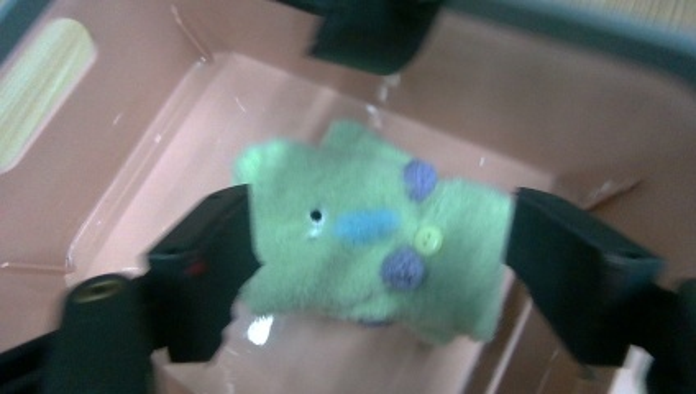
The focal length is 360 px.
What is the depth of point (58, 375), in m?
0.048
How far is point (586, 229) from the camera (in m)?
0.072
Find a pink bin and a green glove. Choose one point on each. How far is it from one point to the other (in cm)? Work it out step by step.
Pink bin: at (123, 155), depth: about 21.7 cm
Green glove: at (370, 238), depth: about 13.3 cm
Offset in the image plane: about 15.1 cm
Depth offset = 21.7 - 13.3 = 8.4 cm
Total distance = sqrt(offset in the image plane^2 + depth offset^2) = sqrt(15.1^2 + 8.4^2) = 17.3 cm
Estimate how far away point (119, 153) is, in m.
0.214
